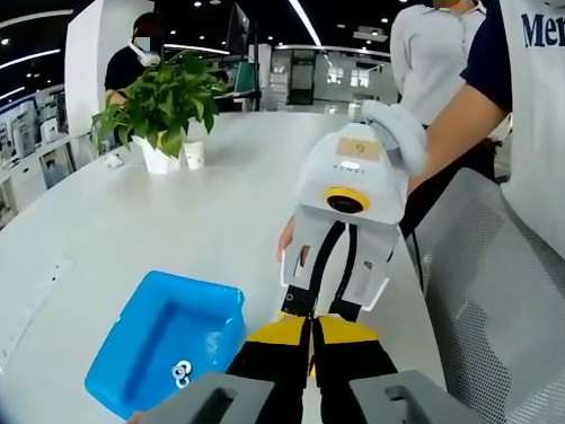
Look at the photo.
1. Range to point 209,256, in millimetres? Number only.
345
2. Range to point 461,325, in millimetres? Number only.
206
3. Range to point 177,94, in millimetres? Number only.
490
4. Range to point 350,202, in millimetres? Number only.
135
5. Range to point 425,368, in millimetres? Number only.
177
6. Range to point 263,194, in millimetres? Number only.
515
